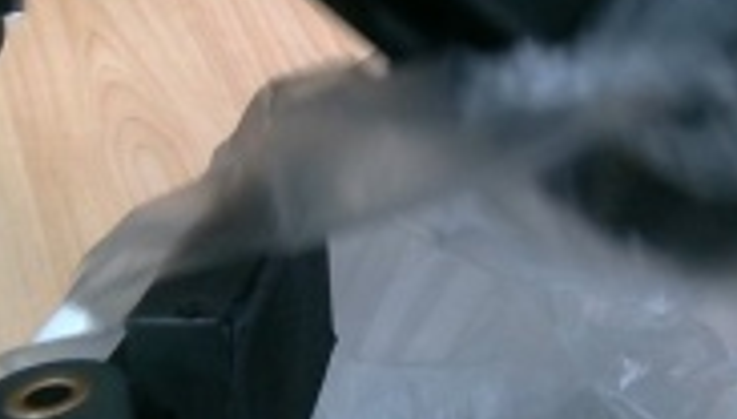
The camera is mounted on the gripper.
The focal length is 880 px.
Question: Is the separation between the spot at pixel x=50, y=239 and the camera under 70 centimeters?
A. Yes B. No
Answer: A.

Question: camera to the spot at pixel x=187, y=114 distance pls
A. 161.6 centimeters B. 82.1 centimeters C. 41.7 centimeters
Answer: C.

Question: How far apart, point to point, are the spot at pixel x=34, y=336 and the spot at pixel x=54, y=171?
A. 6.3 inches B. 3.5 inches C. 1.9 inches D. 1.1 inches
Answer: B.

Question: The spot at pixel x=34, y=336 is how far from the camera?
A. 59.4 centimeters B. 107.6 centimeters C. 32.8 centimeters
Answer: C.

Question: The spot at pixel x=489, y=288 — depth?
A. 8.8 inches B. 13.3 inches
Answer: B.

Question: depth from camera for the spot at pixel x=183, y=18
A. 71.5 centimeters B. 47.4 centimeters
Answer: B.

